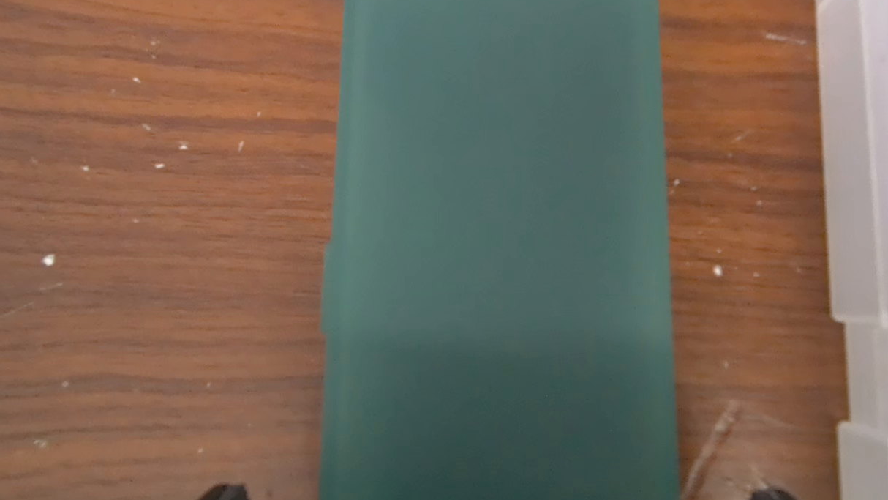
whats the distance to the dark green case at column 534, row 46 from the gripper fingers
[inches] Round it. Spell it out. Three inches
